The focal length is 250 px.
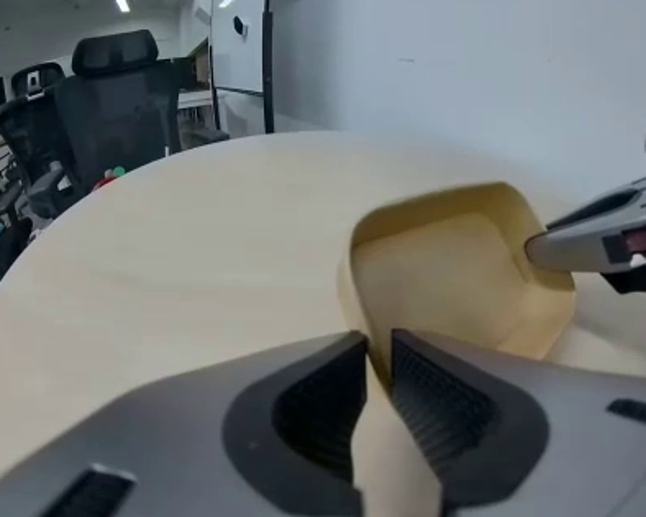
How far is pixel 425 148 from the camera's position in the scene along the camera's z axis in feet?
1.904

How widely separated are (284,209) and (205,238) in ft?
0.355

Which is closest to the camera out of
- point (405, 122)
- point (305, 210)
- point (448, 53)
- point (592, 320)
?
point (592, 320)

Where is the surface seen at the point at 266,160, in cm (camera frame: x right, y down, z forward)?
(-12.0, -19.5, 47.9)

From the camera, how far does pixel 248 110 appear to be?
1.880 m

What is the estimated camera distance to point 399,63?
63.6 cm

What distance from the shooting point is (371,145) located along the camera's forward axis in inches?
22.75

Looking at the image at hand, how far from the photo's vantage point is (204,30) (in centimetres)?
239.6

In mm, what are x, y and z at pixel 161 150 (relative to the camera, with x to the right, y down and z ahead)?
(-685, -411, 905)

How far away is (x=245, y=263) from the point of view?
0.850ft

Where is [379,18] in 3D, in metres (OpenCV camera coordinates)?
(0.159, -0.842, 0.609)

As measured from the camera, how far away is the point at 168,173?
426mm

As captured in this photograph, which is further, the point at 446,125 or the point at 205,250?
the point at 446,125

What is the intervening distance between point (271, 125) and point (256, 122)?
1121 mm

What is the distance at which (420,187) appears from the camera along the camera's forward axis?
0.397 m

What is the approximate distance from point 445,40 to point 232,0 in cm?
114.9

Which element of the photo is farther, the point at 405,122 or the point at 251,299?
the point at 405,122

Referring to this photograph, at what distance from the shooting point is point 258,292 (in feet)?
0.760

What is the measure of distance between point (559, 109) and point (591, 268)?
0.531 meters

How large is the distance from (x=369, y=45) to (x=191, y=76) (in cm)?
337.2

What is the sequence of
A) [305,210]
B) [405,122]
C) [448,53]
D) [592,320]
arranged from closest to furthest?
1. [592,320]
2. [305,210]
3. [448,53]
4. [405,122]

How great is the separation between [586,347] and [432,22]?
0.860 m

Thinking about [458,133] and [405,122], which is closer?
[458,133]
